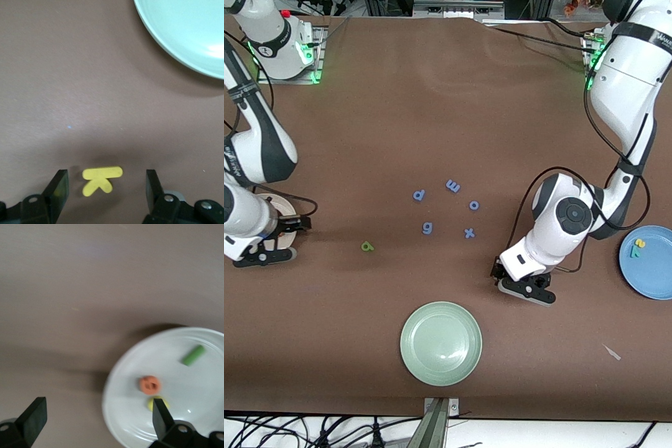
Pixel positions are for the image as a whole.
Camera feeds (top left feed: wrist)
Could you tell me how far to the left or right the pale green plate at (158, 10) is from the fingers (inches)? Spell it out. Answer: Right two inches
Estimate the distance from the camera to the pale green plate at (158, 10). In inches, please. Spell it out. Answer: Eight inches
